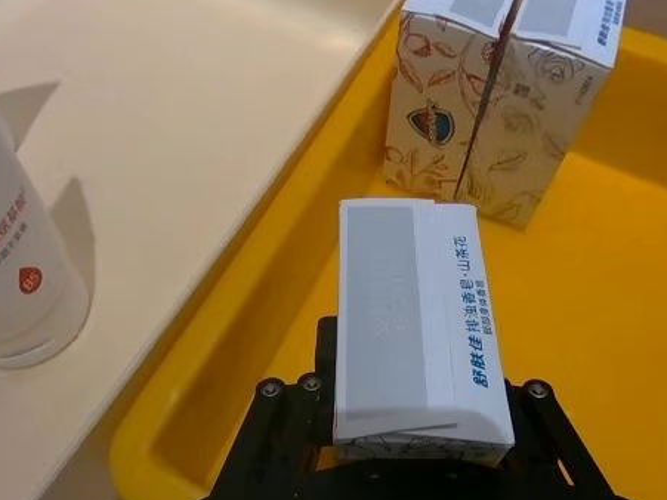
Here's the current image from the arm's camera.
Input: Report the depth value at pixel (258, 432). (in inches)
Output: Somewhere near 5.4 inches.
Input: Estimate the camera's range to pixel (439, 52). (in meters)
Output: It's about 0.199 meters away.
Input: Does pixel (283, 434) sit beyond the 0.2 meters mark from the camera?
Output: no
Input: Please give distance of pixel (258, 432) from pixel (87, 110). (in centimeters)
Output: They're about 22.6 centimeters apart.
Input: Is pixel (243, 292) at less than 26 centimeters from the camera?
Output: yes
